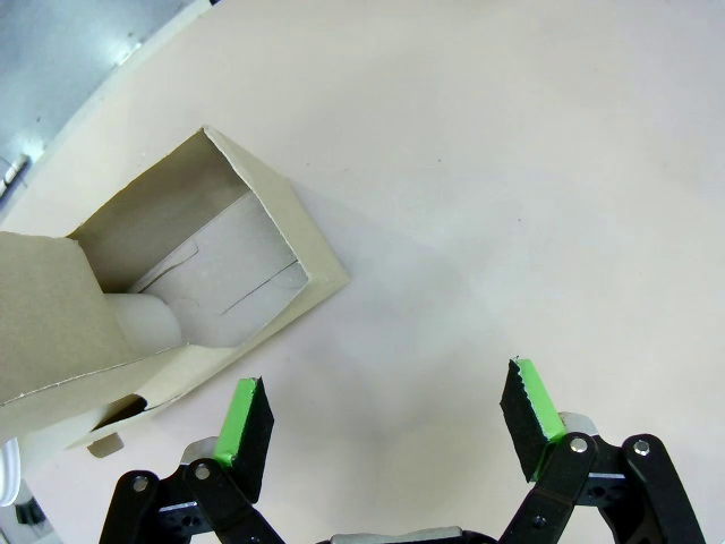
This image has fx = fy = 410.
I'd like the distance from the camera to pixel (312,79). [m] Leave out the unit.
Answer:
0.252
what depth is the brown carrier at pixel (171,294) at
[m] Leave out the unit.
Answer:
0.258
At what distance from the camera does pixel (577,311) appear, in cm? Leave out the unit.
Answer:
22.0
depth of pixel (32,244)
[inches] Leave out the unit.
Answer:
5.3
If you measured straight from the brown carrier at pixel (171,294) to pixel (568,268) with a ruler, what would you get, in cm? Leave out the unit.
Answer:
25.3
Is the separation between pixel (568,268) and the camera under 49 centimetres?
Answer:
Yes.
